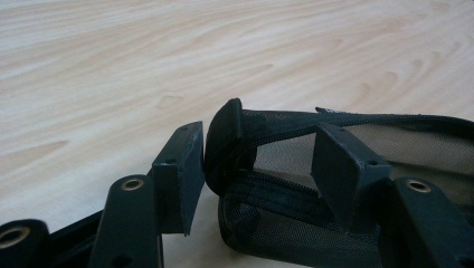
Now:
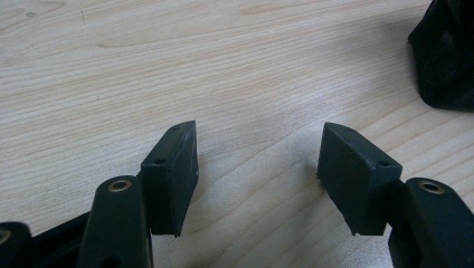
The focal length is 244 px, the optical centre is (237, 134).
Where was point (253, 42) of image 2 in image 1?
hidden
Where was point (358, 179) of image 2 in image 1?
on the gripper
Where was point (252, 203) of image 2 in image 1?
out of view
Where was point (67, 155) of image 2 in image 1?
out of view
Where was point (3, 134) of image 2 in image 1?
out of view
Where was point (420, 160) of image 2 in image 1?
out of view
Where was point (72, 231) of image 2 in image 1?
on the gripper
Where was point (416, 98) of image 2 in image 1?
out of view
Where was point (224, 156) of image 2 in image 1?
out of view
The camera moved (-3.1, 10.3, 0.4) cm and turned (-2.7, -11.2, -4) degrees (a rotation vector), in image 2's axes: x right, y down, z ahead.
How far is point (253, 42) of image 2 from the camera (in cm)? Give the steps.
Same point in image 1: hidden, so can't triangulate
Depth by eye ≈ 14.6 cm
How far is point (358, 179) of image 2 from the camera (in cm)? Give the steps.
Same point in image 1: it moves with the camera, so can't triangulate
Depth by eye ≈ 6.7 cm
